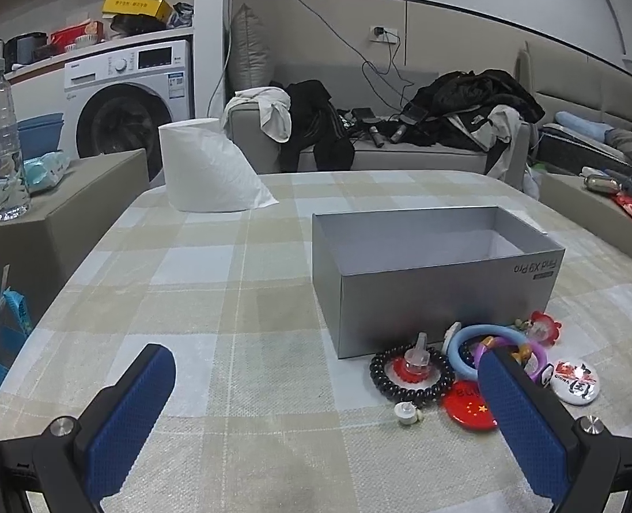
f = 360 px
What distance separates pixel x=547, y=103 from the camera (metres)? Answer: About 1.869 m from the camera.
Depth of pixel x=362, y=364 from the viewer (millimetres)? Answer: Somewhere near 222 mm.
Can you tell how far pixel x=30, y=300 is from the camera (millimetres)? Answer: About 368 mm.
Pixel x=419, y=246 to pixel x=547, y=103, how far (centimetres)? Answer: approx 237.7 cm
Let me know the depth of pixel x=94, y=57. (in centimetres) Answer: Its depth is about 111.7 cm.
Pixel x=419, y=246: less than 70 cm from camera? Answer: Yes.
